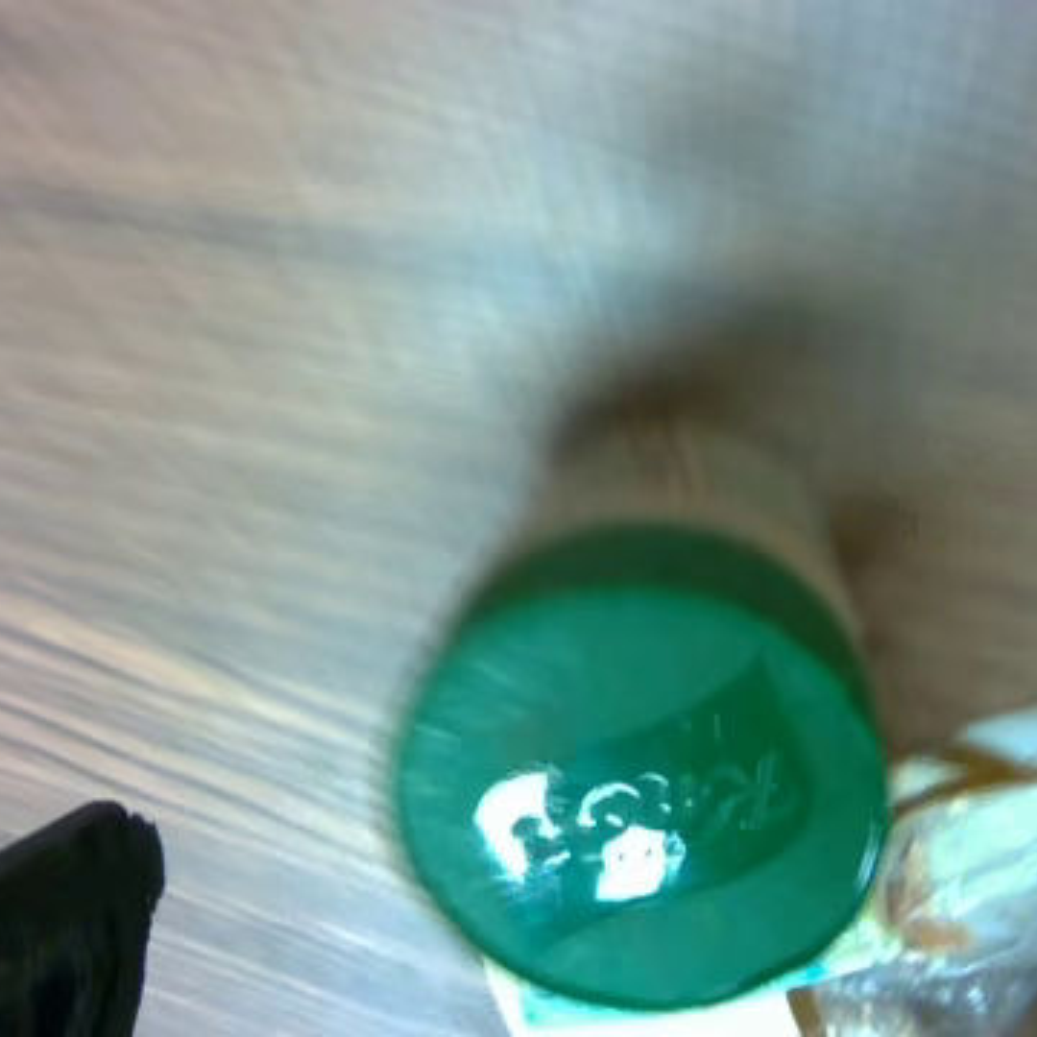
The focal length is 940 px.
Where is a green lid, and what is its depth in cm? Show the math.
Position in the image: (640, 796)
Edges: (422, 691), (878, 844)
Size in pixels = √((878 − 422)² + (844 − 691)²) = 481 px
Physical size ≈ 6.2 cm
Distance = focal length × physical size / size in pixels = 940 × 6.2 / 481 = 12.1 cm
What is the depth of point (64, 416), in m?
0.201
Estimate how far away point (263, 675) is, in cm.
21.8
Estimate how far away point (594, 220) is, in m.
0.177
